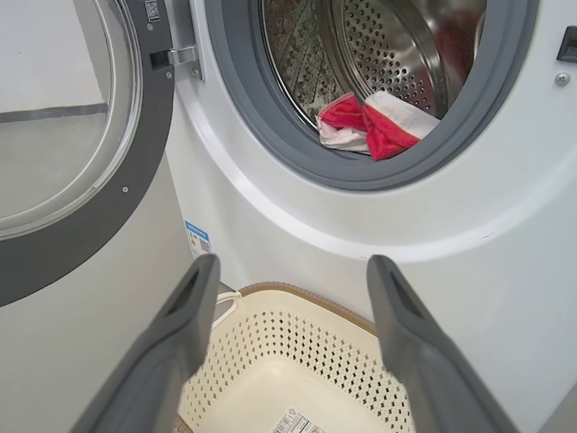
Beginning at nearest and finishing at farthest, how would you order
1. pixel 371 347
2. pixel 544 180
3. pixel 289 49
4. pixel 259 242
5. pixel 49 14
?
1. pixel 544 180
2. pixel 49 14
3. pixel 371 347
4. pixel 259 242
5. pixel 289 49

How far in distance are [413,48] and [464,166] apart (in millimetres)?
430

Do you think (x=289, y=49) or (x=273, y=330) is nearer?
(x=273, y=330)

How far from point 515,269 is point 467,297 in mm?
58

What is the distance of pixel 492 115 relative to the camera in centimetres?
29.9

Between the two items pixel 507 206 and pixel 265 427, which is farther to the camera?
pixel 265 427

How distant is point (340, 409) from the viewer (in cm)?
51.8

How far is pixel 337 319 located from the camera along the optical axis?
496 millimetres

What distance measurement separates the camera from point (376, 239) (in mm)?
427

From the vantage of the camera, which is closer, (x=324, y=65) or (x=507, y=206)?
(x=507, y=206)

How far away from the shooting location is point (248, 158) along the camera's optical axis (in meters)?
0.513

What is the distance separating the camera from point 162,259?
78.3cm

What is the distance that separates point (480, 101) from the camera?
0.296 meters

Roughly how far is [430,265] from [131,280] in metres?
0.596

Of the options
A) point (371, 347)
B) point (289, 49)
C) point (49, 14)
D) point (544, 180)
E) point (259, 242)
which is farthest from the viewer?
point (289, 49)

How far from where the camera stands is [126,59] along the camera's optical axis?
0.424 meters

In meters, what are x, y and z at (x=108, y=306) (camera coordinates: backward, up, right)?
(-0.698, -0.173, -0.349)

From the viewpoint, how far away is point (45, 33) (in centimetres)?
37.8

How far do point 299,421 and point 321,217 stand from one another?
0.951 feet

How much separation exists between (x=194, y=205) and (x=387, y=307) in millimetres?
576

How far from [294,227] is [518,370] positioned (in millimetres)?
294

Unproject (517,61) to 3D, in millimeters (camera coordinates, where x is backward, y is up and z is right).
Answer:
(-273, 112, 164)

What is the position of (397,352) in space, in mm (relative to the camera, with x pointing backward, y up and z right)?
(-82, -30, 24)
